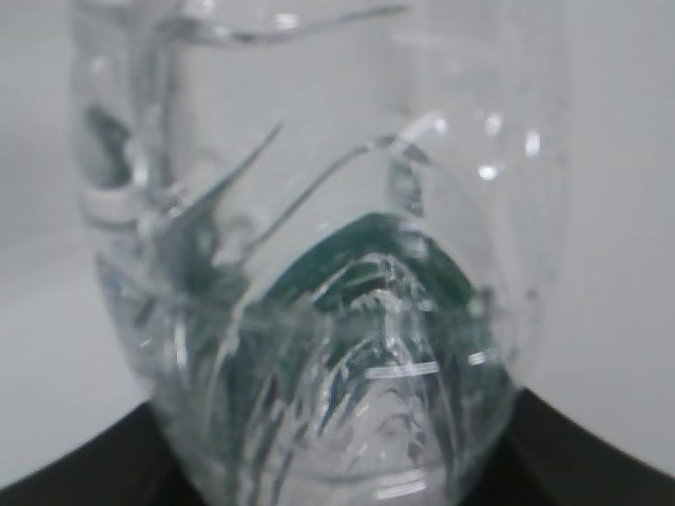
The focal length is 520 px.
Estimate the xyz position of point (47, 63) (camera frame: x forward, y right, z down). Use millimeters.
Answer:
(260, -146, -85)

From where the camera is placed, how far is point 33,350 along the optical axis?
0.953 ft

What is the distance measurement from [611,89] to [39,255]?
1.199 ft

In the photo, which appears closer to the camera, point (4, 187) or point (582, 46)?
point (4, 187)

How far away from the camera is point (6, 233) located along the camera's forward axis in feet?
0.86

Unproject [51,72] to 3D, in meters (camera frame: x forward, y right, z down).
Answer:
(0.263, -0.146, -0.082)

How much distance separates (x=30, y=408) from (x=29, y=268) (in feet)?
0.28

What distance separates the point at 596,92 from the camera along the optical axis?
0.35 meters

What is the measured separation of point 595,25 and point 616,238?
0.15m

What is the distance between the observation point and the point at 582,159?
339mm

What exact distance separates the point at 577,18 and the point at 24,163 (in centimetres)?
36.3

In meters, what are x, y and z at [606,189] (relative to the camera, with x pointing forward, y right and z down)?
(0.330, 0.169, -0.029)

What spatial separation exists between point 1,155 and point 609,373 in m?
0.34

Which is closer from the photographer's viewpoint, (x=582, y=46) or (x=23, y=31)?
(x=23, y=31)

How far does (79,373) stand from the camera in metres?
0.32

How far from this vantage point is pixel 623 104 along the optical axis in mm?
342

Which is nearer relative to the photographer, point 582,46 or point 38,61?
point 38,61

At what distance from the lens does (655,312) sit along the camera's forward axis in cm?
30.5

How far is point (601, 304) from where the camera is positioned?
1.028ft

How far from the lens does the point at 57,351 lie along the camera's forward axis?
11.96 inches

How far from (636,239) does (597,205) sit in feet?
0.10
